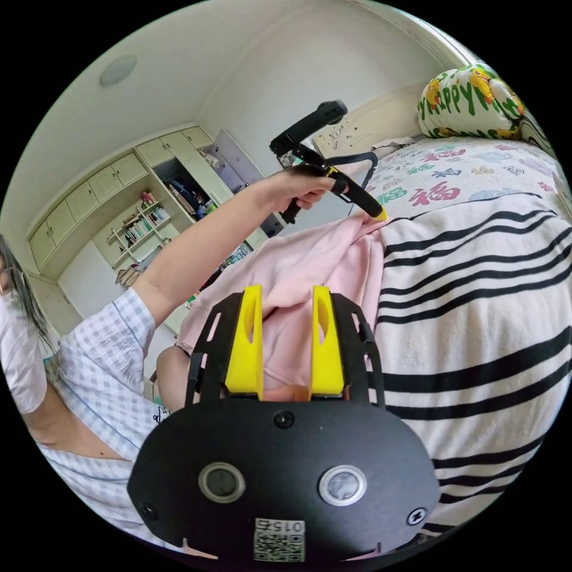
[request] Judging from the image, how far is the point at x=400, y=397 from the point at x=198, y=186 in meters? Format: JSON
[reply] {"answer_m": 3.2}
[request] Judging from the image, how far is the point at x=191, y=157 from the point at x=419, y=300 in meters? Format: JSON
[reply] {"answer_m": 3.3}
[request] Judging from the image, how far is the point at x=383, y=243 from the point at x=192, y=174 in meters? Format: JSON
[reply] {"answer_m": 3.0}
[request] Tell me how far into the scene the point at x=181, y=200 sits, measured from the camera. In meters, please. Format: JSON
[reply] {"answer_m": 2.0}
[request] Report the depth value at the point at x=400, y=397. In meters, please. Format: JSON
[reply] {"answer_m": 0.1}
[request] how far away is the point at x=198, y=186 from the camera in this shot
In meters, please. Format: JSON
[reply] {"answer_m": 2.2}
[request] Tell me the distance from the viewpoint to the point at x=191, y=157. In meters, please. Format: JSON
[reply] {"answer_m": 2.0}
